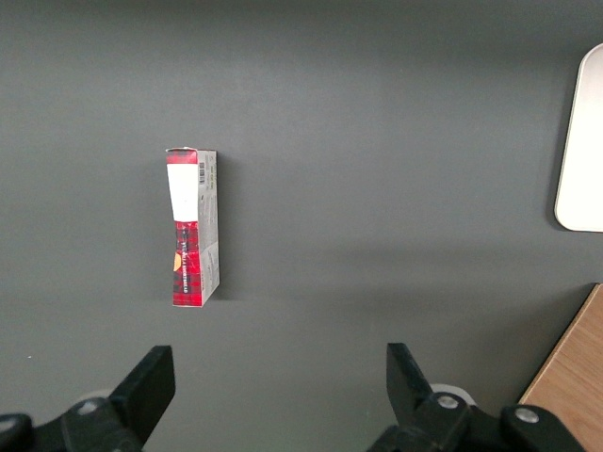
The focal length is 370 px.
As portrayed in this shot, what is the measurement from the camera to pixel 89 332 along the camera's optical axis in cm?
59.6

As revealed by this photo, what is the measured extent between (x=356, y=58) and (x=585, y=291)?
50.6cm

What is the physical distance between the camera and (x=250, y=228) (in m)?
0.561

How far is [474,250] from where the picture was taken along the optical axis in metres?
0.565

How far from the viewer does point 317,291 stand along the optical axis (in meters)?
0.582

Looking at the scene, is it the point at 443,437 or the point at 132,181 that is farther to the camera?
the point at 132,181

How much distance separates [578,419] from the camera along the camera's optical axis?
50.7cm

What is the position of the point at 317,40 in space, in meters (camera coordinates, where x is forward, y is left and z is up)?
(0.503, -0.019, 0.263)

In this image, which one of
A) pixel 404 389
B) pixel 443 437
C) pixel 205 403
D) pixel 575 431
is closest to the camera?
pixel 443 437

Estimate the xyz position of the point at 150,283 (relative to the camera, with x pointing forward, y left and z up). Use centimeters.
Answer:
(57.8, 24.4, -8.4)

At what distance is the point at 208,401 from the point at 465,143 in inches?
23.14

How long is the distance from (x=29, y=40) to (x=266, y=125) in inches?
13.57

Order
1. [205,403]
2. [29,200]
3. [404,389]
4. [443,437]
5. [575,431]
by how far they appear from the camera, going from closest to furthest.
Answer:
[443,437] < [404,389] < [575,431] < [29,200] < [205,403]

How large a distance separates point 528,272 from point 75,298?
28.33 inches

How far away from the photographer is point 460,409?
0.309 feet

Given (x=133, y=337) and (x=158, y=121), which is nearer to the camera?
(x=158, y=121)

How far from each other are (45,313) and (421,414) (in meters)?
0.677

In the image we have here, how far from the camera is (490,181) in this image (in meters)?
0.543

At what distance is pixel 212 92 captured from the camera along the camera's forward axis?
1.699 feet

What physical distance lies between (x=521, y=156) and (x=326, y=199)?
293mm

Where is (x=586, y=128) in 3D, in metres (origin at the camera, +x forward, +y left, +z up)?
(0.520, -0.404, 0.147)

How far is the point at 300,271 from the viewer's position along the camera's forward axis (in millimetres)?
574
